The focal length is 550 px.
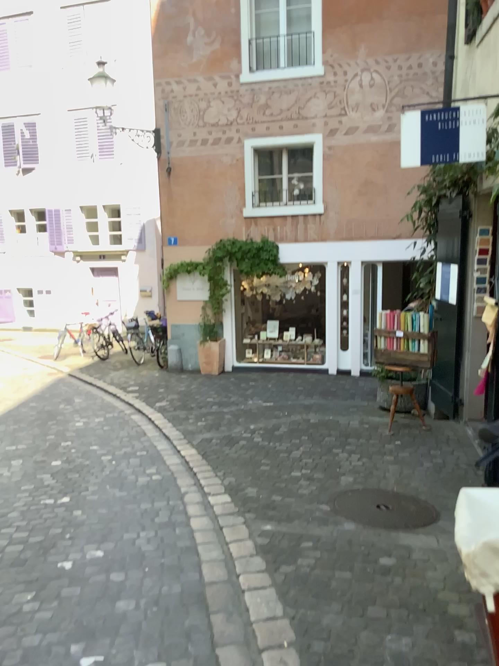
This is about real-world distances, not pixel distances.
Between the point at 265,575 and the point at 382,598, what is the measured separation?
0.58 meters

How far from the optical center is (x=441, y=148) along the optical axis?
412cm

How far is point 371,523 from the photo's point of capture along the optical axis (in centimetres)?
343

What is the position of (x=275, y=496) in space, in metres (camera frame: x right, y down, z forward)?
(0.18, 1.18, 3.92)

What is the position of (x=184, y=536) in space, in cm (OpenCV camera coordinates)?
(-40, 123, 333)

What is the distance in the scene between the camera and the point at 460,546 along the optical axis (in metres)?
1.38

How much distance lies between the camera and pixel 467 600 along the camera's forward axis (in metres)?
2.50

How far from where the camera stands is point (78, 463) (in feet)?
16.1

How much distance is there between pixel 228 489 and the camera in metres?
4.14

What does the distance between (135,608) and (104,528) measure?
1.04m

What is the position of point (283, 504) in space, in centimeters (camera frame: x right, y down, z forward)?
(22, 118, 376)

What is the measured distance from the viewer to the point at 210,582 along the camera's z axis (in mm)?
2744

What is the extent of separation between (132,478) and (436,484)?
2.47 m

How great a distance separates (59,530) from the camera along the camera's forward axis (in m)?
3.47

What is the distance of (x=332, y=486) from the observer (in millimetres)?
4184
